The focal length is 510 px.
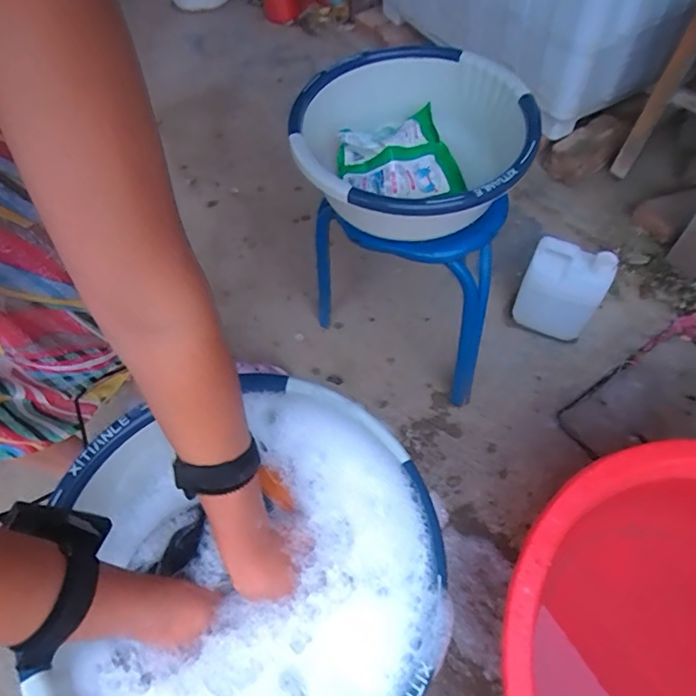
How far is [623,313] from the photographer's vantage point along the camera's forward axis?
1176mm

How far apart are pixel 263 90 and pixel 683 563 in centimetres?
187.2

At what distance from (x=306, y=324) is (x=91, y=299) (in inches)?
37.18

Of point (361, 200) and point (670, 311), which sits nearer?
point (361, 200)

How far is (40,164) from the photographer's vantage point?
22.1cm

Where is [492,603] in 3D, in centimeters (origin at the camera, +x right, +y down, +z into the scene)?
(25.5, 45.1, 89.8)

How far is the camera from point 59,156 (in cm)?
21.7

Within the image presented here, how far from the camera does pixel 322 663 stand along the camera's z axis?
0.40 metres

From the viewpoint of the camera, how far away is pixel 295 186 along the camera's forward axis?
1601 millimetres

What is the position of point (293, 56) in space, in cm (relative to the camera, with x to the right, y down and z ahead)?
(-20.6, -109.3, 190.5)

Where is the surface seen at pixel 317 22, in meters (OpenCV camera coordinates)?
(-0.116, -1.248, 1.945)

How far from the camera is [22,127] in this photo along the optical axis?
212 mm

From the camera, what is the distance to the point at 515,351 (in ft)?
3.80

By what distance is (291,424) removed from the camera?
1.601 ft

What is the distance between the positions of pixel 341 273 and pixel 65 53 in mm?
1094

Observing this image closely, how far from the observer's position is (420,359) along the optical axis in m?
1.13

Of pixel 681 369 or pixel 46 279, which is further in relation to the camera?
pixel 681 369

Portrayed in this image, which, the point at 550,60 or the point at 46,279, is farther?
the point at 550,60

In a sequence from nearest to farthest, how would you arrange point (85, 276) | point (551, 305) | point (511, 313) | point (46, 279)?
point (85, 276)
point (46, 279)
point (551, 305)
point (511, 313)

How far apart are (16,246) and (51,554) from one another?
37.8 centimetres

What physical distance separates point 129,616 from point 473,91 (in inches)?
32.59

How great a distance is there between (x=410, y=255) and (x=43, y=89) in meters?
0.61

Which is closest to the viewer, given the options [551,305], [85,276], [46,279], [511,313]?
[85,276]
